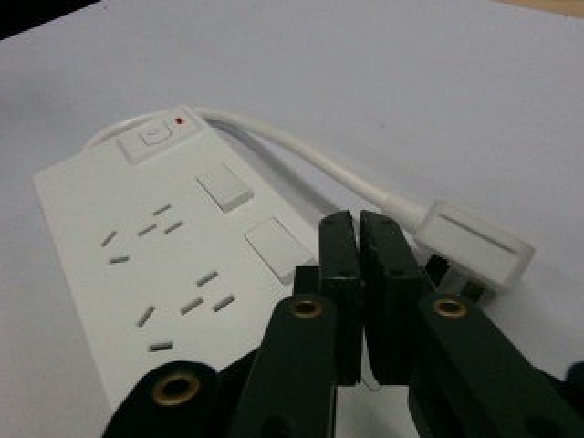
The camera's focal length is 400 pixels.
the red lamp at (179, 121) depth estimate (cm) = 20.5
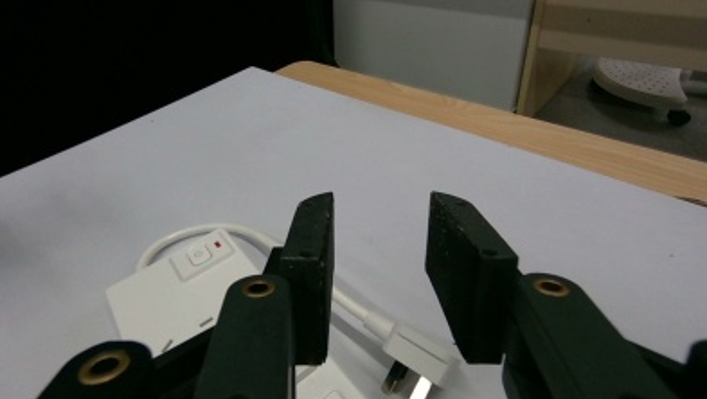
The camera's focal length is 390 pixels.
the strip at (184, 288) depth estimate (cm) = 24.0
